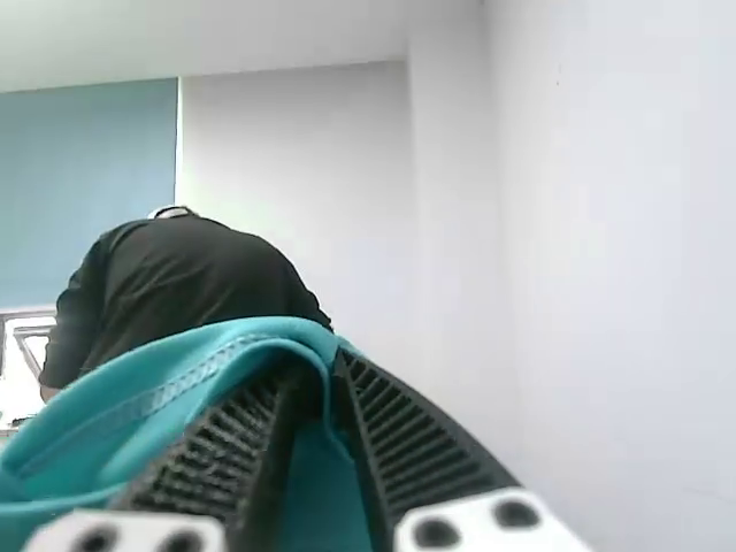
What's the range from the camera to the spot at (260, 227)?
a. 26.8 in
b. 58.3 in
b
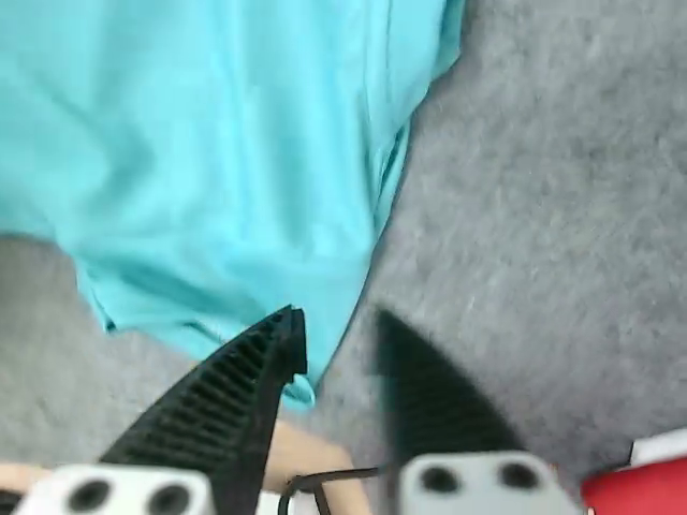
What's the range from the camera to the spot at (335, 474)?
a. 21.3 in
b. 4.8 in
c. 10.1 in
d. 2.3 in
c
